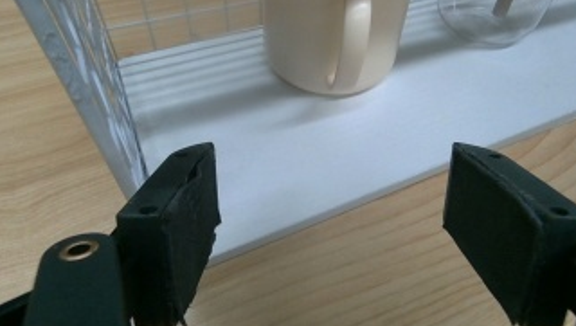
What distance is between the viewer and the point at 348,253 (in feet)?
0.637

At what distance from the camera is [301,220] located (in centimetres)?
18.7

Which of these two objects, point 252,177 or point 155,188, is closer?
point 155,188

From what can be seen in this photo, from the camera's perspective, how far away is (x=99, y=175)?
0.706 ft

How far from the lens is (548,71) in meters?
0.259

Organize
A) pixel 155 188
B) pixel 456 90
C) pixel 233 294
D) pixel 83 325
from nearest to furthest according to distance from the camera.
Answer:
pixel 83 325 < pixel 155 188 < pixel 233 294 < pixel 456 90

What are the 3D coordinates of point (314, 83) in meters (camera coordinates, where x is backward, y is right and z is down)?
(-0.226, 0.015, -0.046)

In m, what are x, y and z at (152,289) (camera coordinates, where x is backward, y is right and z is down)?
(-0.067, -0.023, 0.021)

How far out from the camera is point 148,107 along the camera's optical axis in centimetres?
22.6

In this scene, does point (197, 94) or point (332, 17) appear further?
point (197, 94)

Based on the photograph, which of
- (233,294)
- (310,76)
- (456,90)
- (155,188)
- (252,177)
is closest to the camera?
(155,188)

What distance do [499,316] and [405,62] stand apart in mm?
160

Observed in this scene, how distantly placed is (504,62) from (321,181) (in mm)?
166

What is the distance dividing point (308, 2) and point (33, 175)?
173mm

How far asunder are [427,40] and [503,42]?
0.167ft

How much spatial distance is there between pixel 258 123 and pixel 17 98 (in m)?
0.158

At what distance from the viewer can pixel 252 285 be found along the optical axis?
0.183 metres

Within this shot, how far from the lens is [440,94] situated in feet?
0.794

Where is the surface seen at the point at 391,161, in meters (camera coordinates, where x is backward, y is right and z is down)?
(-0.210, 0.056, -0.001)

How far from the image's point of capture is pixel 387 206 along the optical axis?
0.211 m

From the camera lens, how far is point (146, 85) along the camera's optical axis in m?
0.237

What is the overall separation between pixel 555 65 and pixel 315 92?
0.567 ft

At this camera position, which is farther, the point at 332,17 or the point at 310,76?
the point at 310,76
